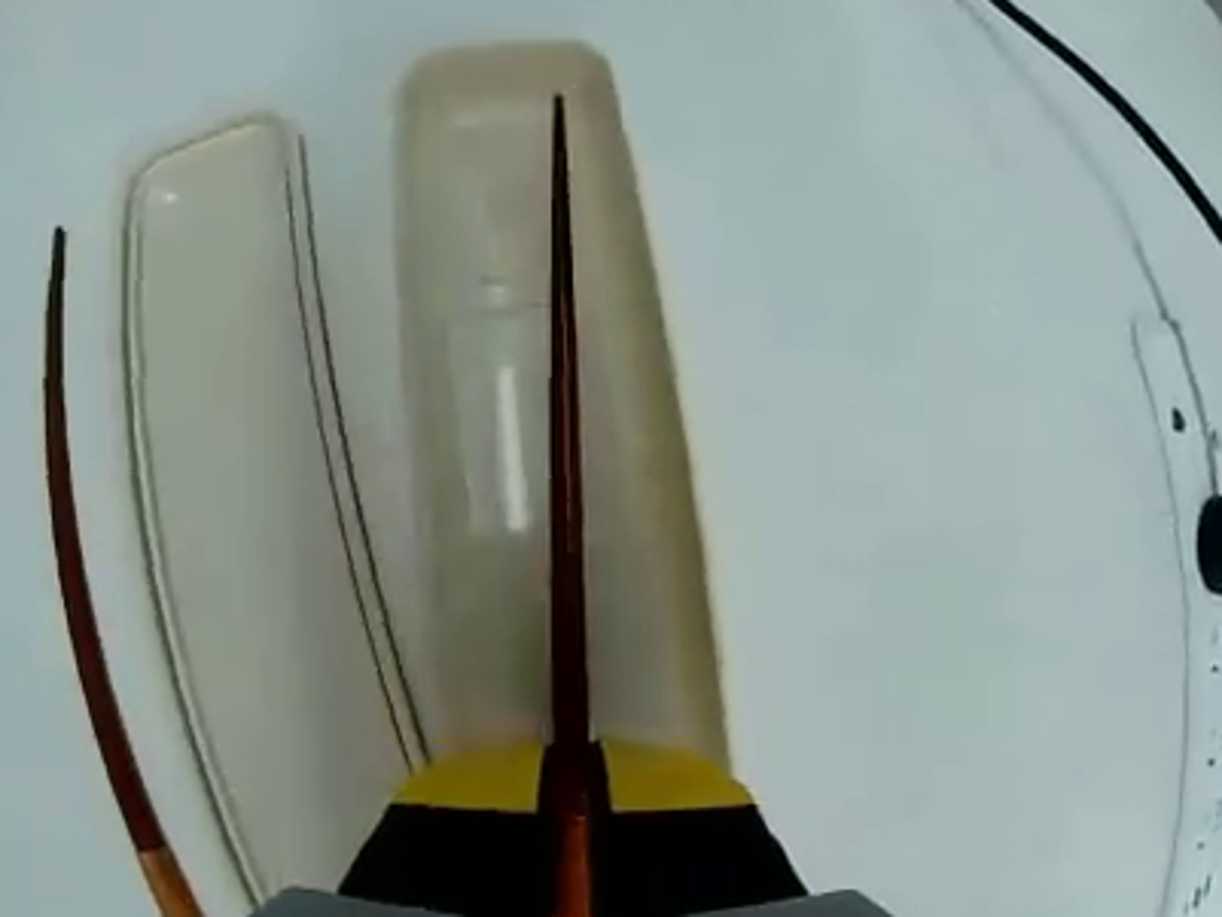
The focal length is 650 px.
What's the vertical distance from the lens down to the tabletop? about 137 millimetres
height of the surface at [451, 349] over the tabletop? about 0 millimetres
